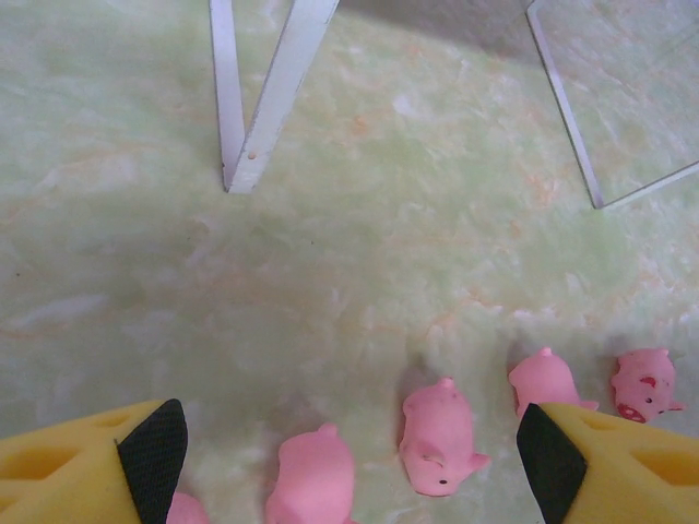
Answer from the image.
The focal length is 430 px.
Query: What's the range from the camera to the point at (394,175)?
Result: 9.9 in.
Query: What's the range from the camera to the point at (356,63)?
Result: 10.6 in.
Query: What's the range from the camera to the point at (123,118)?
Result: 7.5 in.
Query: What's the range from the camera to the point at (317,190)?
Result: 8.8 in.
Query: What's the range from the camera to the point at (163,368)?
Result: 6.5 in.
